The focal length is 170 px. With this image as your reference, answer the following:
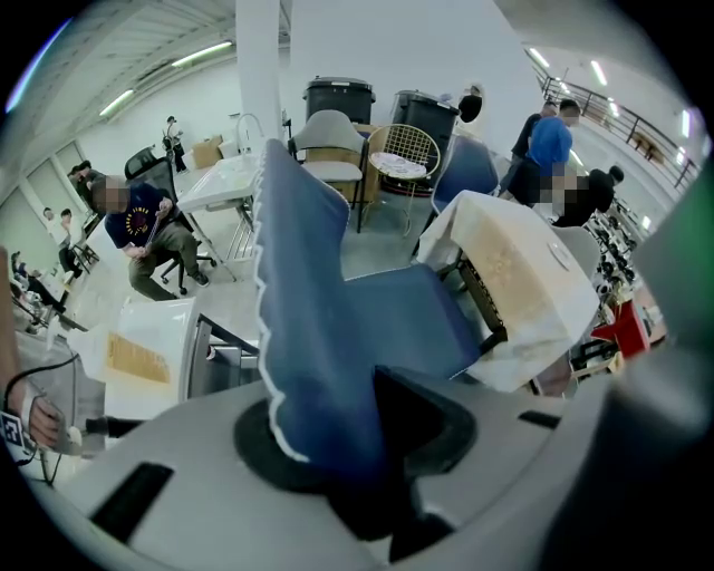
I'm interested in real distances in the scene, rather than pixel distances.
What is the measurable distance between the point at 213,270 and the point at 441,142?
8.277ft

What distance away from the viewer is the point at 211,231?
153.6cm

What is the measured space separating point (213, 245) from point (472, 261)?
6.970 ft

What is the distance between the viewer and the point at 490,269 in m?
0.46

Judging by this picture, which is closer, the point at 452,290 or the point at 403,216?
the point at 452,290

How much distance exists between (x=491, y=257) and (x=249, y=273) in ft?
5.26

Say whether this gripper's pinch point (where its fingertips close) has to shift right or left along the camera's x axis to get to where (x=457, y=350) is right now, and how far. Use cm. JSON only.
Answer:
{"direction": "right", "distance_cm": 29.5}

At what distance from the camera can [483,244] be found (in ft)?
1.57

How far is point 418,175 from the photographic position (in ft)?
3.13

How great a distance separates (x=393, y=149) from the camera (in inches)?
58.38

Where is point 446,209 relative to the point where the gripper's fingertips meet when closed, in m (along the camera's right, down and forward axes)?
(0.379, -0.370, 0.502)

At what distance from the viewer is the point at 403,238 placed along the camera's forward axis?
130.4 centimetres

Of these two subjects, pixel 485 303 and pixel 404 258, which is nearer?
pixel 485 303

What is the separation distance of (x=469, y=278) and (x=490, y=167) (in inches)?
28.38

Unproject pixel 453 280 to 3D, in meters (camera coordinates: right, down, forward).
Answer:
(0.755, -0.034, 1.163)

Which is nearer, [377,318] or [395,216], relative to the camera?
[377,318]

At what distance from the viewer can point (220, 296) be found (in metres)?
1.18

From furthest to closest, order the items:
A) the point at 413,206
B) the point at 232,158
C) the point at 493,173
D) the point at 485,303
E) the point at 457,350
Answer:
the point at 413,206, the point at 232,158, the point at 493,173, the point at 485,303, the point at 457,350

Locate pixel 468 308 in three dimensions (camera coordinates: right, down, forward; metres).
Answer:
(0.804, 0.166, 1.044)

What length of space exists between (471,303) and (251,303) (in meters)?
1.64

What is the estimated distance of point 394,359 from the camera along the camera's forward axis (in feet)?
1.30

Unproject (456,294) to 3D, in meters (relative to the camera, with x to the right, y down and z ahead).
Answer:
(0.742, 0.073, 1.098)

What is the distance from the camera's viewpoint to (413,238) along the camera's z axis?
1.32 meters

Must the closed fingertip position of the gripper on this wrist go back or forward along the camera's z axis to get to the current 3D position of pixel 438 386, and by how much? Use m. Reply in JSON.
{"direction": "back", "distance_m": 0.044}

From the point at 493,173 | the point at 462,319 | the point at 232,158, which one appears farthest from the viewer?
the point at 232,158

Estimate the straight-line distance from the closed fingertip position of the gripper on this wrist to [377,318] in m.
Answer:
0.36

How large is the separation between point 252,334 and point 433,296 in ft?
3.78
